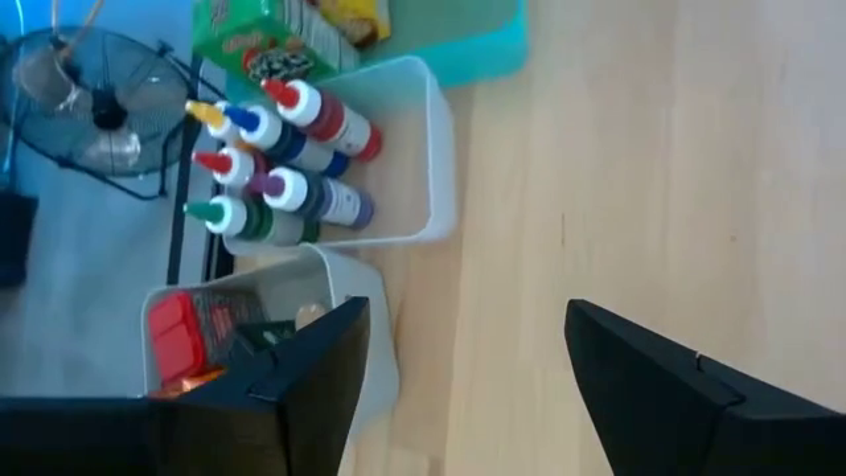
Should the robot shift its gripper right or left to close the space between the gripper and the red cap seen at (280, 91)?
left

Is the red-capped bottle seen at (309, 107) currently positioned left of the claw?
yes

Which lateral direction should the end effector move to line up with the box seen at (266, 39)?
left

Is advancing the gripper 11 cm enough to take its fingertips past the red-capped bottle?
no

